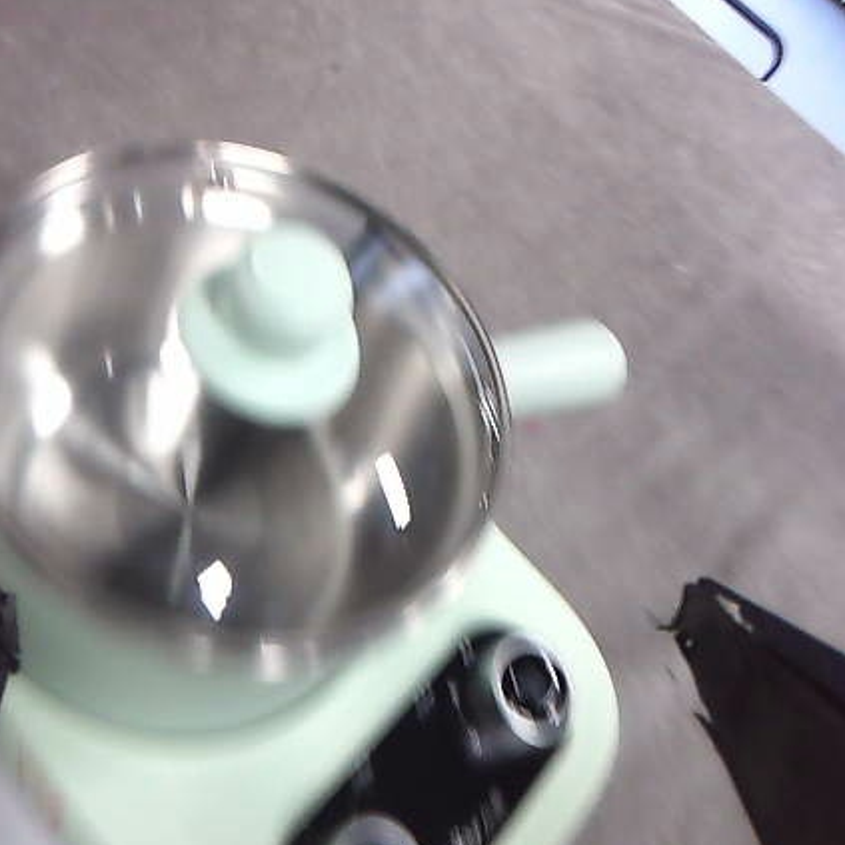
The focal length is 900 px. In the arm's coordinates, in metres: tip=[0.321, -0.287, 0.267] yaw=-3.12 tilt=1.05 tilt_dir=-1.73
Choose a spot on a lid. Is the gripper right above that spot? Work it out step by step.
Lid: pixel (228, 382)
Going straight down, the gripper lands: below the image
Gap right in the image ≈ -0.011 m
Gap up in the image ≈ 0.090 m
Image right, in the arm's axes = (cos(yaw), sin(yaw)) = (cos(-3.12), sin(-3.12)) = (-1.000, -0.022)
Image up, in the arm's axes = (-sin(yaw), cos(yaw)) = (0.022, -1.000)
Move = gap right · image right + gap up · image up = -0.011 · (-1.000, -0.022) + 0.090 · (0.022, -1.000) = (0.013, -0.090) m
Target = tip + move = (0.321, -0.287) + (0.013, -0.090) = (0.334, -0.377) m
Length of the move = √(0.013² + (-0.090)²) = 0.091 m
Lined up (within 0.02 m)? 0.091 ≥ 0.02, so no
